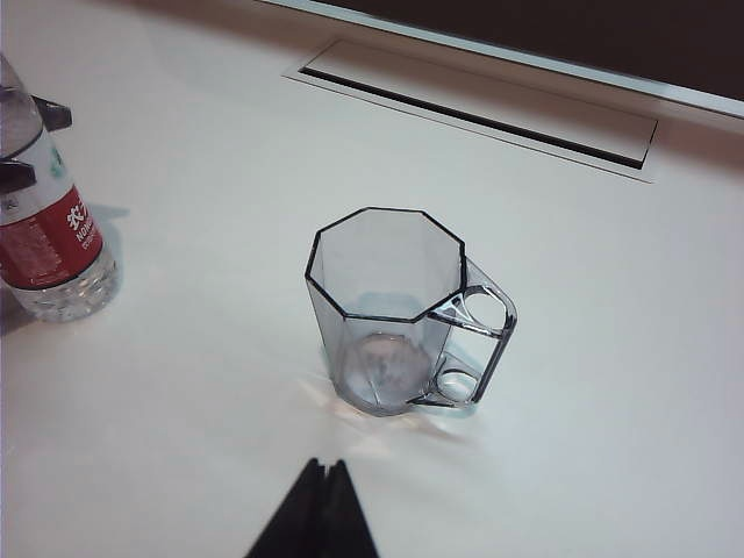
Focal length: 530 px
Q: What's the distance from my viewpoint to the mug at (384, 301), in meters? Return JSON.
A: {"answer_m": 0.323}
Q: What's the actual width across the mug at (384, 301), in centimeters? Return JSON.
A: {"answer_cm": 9.1}
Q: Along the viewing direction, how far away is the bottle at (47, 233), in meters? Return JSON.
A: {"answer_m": 0.304}
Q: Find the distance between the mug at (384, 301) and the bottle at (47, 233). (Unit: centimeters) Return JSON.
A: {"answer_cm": 19.8}
